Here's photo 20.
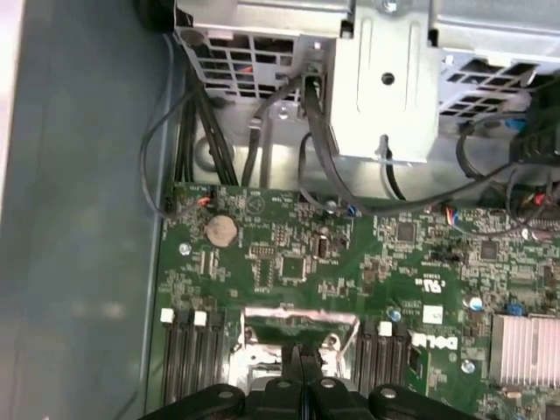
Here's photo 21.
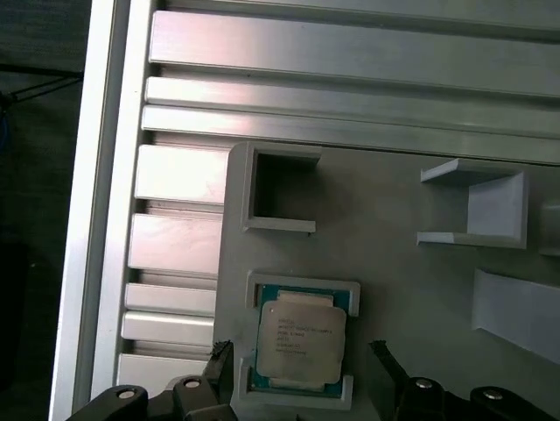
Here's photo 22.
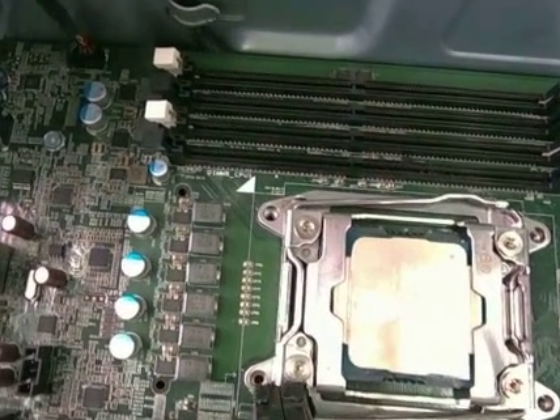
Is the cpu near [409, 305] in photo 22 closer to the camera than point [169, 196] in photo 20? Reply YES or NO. YES
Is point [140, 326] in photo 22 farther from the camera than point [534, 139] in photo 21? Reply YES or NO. NO
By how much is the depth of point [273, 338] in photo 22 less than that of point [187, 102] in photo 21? 2.7 cm
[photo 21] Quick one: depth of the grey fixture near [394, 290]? About 19.0 cm
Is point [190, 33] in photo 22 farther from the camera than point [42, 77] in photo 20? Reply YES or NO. YES
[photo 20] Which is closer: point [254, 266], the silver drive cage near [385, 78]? The silver drive cage near [385, 78]
